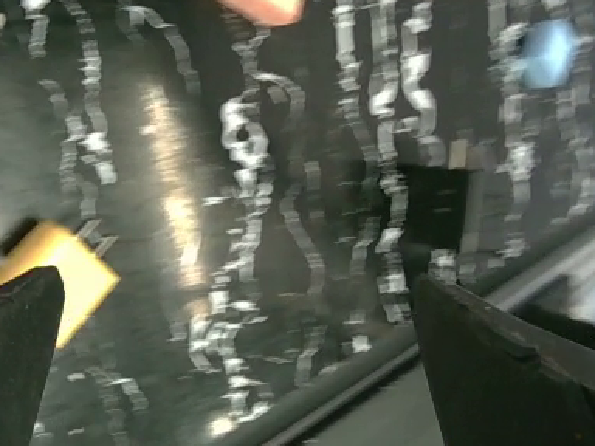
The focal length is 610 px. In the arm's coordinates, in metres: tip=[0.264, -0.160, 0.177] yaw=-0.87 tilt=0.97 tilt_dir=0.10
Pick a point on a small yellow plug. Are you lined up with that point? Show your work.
Small yellow plug: at (90, 279)
Spot straight below the gripper: (10, 214)
Error right in the picture ~ 0.026 m
Error up in the picture ~ -0.030 m
Picture right, in the arm's axes = (cos(yaw), sin(yaw)) = (cos(-0.87), sin(-0.87)) = (0.645, -0.764)
Picture up, in the arm's axes = (-sin(yaw), cos(yaw)) = (0.764, 0.645)
Move = error right * picture right + error up * picture up = 0.026 * (0.645, -0.764) + (-0.030) * (0.764, 0.645) = (-0.006, -0.039) m
New position = tip + move = (0.264, -0.160) + (-0.006, -0.039) = (0.258, -0.199) m
Length of the move = sqrt((-0.006)**2 + (-0.039)**2) = 0.039 m
Lined up (within 0.02 m)? 0.039 >= 0.02, so no
